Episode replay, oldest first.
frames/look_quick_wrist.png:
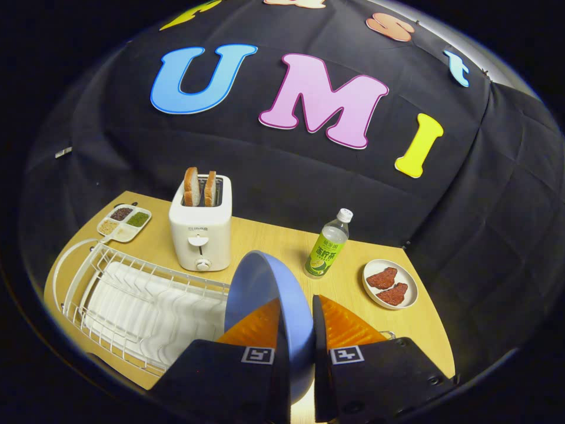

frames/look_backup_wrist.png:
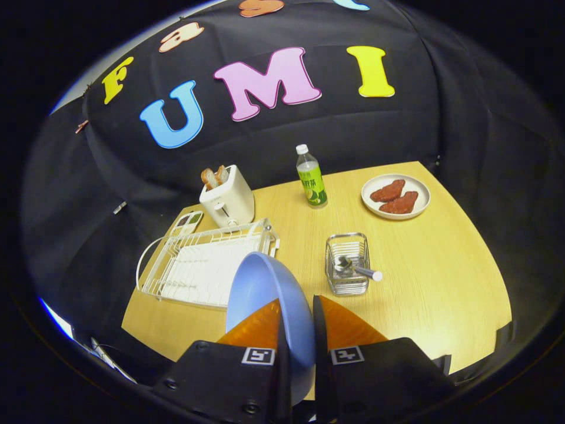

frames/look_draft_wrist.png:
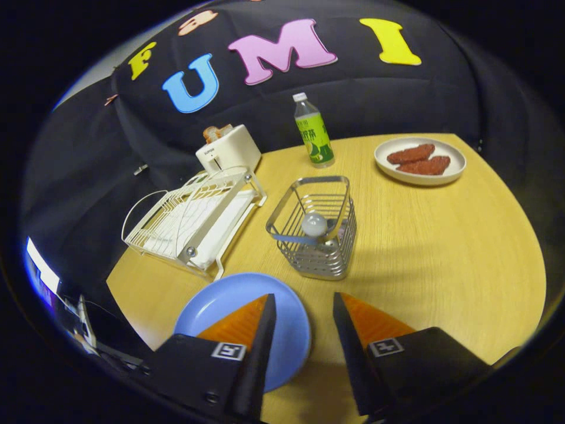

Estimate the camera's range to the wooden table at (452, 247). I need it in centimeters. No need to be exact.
17 cm
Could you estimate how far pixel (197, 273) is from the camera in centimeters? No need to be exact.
29 cm
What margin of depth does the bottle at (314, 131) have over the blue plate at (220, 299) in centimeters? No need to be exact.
14 cm
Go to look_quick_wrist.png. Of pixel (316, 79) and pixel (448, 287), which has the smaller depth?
pixel (316, 79)
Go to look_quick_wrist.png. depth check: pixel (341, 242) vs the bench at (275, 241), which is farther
the bench at (275, 241)
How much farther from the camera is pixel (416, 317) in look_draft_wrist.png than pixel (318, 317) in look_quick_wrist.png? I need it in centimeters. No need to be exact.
3 cm
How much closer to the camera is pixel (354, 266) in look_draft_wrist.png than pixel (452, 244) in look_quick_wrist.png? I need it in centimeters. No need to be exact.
42 cm
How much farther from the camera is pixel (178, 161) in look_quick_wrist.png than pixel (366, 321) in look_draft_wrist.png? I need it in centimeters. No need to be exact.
46 cm
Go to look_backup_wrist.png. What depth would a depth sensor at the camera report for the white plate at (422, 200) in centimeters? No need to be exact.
43 cm
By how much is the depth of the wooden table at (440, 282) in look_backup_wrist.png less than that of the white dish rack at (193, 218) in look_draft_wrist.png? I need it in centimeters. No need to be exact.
25 cm
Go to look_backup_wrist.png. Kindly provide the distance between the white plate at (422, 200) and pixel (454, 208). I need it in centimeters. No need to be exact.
10 cm
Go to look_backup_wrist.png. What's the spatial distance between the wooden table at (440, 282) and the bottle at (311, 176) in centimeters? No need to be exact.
42 cm
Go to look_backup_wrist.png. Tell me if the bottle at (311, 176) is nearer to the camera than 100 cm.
yes
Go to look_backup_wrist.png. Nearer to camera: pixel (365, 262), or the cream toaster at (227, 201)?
pixel (365, 262)
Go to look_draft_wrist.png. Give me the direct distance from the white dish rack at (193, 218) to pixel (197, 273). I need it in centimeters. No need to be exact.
25 cm
